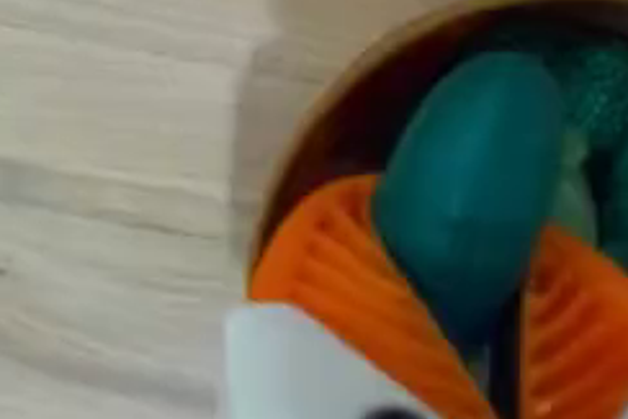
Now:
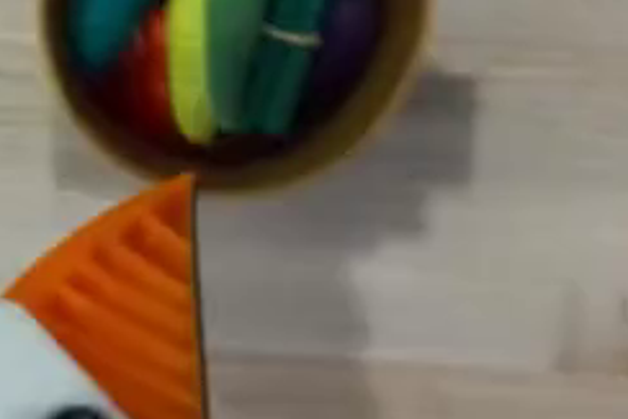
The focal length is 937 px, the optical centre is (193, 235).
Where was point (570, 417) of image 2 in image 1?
out of view
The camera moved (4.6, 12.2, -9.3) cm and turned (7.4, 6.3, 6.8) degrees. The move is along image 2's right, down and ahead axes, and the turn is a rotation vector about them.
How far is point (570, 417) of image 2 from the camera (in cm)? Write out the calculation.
Same point in image 1: out of view, so can't triangulate
Depth ≈ 45.8 cm
